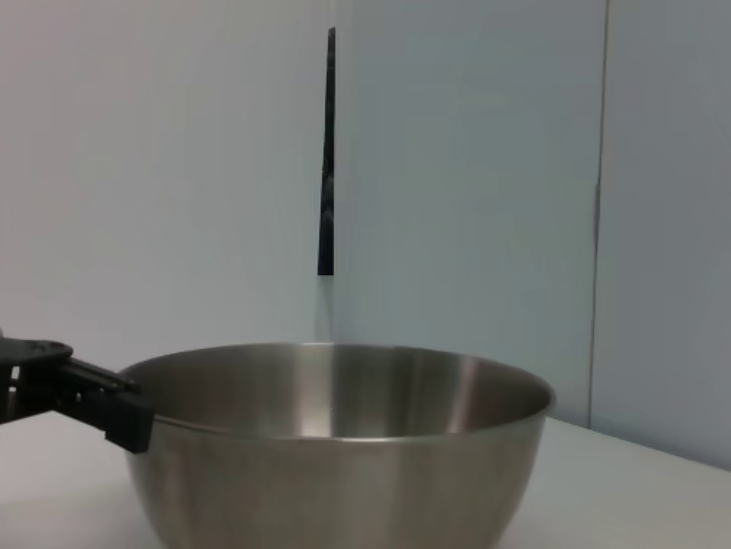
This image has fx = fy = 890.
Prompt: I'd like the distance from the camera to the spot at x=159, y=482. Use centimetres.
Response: 38.9 centimetres

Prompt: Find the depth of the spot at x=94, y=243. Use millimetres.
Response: 871 millimetres

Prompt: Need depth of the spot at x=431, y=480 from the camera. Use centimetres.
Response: 36.4 centimetres

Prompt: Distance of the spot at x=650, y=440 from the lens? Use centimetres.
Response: 69.6 centimetres

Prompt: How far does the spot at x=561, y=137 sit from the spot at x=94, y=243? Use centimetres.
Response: 45.0 centimetres

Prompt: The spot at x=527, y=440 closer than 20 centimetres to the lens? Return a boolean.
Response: false

